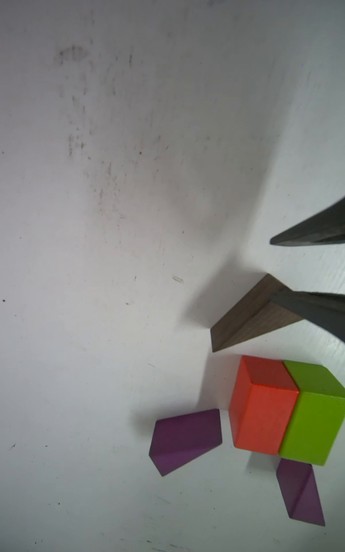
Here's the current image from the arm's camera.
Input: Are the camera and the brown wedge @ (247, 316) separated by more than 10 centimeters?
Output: Yep.
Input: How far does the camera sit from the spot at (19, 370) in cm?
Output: ~19.0 centimeters.
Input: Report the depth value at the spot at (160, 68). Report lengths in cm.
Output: ~11.5 centimeters.
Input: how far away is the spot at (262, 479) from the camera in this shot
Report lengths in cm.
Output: ~18.5 centimeters.
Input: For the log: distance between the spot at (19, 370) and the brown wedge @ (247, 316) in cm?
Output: ~20.8 centimeters.
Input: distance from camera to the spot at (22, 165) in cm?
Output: ~14.0 centimeters.
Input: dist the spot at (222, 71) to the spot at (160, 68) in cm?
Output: ~3.4 centimeters.
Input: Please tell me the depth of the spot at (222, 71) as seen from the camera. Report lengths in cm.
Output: ~11.2 centimeters.
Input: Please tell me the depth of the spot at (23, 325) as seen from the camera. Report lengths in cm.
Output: ~17.6 centimeters.
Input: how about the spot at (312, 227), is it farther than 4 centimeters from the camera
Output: Yep.
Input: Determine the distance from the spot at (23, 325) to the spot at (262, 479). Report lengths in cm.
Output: ~25.5 centimeters.
